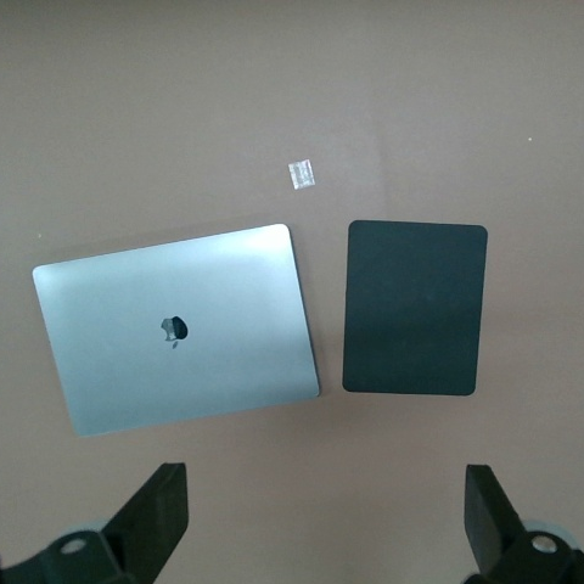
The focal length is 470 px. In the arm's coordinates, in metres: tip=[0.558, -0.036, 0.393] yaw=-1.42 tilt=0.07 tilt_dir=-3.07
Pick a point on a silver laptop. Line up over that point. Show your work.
Silver laptop: pixel (184, 329)
Where the gripper would land: (349, 295)
Error right in the picture: about -0.194 m
Error up in the picture: about -0.032 m
Picture right, in the arm's axes = (cos(yaw), sin(yaw)) = (cos(-1.42), sin(-1.42)) = (0.150, -0.989)
Picture up, in the arm's axes = (-sin(yaw), cos(yaw)) = (0.989, 0.150)
Move = error right * picture right + error up * picture up = -0.194 * (0.150, -0.989) + (-0.032) * (0.989, 0.150) = (-0.061, 0.187) m
New position = tip + move = (0.558, -0.036) + (-0.061, 0.187) = (0.497, 0.151) m
Distance to move = sqrt((-0.061)^2 + 0.187^2) = 0.197 m
Lined up already (within 0.02 m)? 0.197 >= 0.02, so no
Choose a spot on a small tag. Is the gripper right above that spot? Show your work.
Small tag: pixel (302, 177)
Where the gripper would land: (349, 295)
Error right in the picture: about -0.051 m
Error up in the picture: about 0.138 m
Picture right, in the arm's axes = (cos(yaw), sin(yaw)) = (cos(-1.42), sin(-1.42)) = (0.150, -0.989)
Picture up, in the arm's axes = (-sin(yaw), cos(yaw)) = (0.989, 0.150)
Move = error right * picture right + error up * picture up = -0.051 * (0.150, -0.989) + 0.138 * (0.989, 0.150) = (0.129, 0.071) m
New position = tip + move = (0.558, -0.036) + (0.129, 0.071) = (0.687, 0.035) m
Distance to move = sqrt(0.129^2 + 0.071^2) = 0.147 m
Lined up (within 0.02 m)? 0.147 >= 0.02, so no
